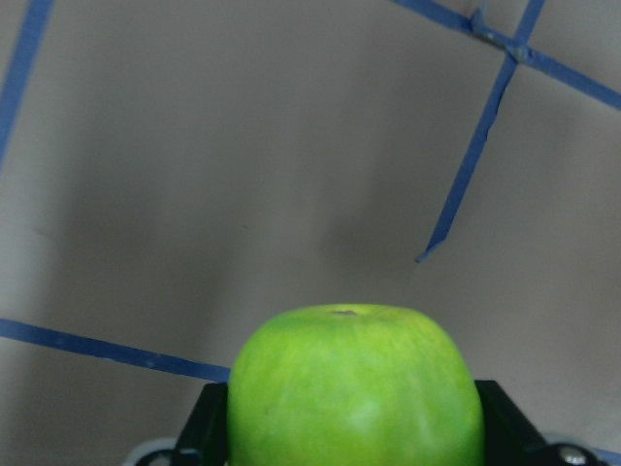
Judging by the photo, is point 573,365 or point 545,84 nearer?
point 545,84

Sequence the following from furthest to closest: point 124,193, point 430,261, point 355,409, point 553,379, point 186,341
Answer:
point 553,379 → point 430,261 → point 186,341 → point 124,193 → point 355,409

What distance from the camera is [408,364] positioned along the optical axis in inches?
5.54

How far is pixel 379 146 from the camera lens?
0.847ft

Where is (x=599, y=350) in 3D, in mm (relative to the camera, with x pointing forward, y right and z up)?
(321, 205, -83)

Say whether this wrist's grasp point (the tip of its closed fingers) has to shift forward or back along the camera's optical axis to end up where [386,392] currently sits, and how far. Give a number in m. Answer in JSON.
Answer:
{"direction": "back", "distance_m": 0.029}

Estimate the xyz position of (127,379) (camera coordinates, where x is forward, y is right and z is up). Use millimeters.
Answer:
(253, -104, -81)

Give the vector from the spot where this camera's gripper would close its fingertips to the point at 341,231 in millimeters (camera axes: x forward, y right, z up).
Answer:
(103, 4, 59)

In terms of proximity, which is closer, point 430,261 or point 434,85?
point 434,85

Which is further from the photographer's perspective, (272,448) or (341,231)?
(341,231)

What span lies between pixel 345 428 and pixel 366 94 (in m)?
0.183

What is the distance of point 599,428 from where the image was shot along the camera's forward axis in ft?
1.099

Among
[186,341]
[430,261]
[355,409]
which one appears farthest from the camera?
[430,261]

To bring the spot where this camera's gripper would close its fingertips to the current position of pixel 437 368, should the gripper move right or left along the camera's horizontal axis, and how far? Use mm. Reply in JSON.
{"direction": "right", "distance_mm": 27}

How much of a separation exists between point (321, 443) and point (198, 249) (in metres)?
0.148

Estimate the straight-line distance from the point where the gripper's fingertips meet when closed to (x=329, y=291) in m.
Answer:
0.111

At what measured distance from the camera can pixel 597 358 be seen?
1.056ft

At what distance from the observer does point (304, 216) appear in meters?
0.257

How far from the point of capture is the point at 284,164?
24.9 cm

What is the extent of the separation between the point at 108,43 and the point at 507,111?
22.4 cm

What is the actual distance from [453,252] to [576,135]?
108 mm

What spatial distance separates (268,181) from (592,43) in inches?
8.50

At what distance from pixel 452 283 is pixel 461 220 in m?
0.040

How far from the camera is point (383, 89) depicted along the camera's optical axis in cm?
25.3

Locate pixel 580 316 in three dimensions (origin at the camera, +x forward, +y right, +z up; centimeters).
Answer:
(31.1, 18.5, -5.6)

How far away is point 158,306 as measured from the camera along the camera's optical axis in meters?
0.249

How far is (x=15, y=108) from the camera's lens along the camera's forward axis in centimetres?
21.7
